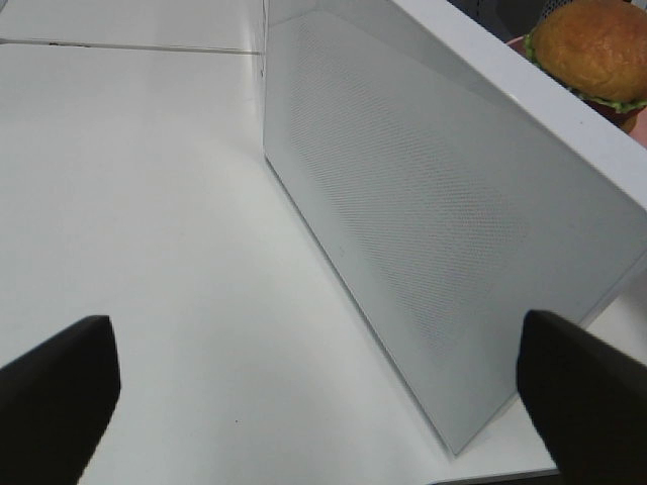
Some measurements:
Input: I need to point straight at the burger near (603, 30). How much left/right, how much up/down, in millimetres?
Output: 229 right / 71 up
